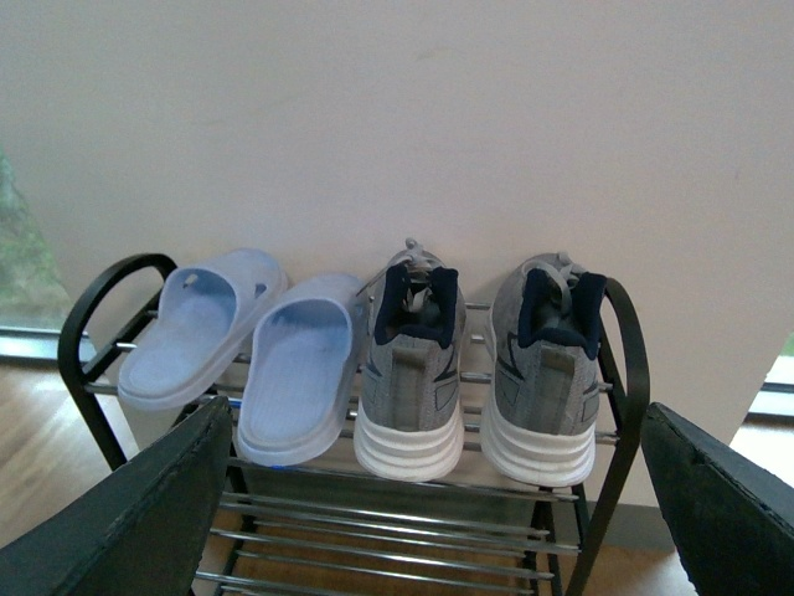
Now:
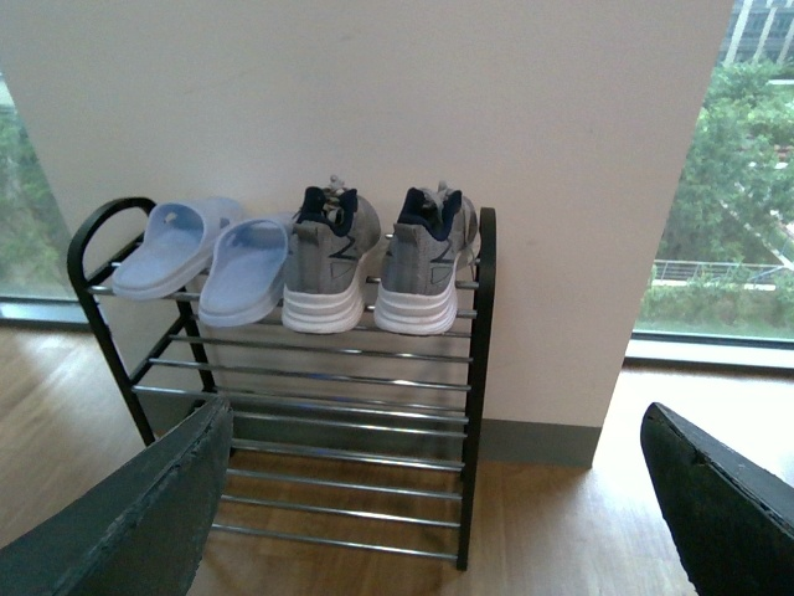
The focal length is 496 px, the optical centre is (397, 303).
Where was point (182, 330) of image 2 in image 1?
hidden
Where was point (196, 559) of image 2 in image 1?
on the gripper
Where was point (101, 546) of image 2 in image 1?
on the gripper
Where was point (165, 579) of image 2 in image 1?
on the gripper
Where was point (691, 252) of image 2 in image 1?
hidden
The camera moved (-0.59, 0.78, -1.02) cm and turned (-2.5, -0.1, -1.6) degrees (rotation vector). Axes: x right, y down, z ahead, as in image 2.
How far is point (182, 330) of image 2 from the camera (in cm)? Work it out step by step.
Match in image 1: hidden, so can't triangulate
Depth ≈ 81.0 cm
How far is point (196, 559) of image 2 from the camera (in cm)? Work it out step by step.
Match in image 1: it moves with the camera, so can't triangulate
Depth ≈ 8.4 cm
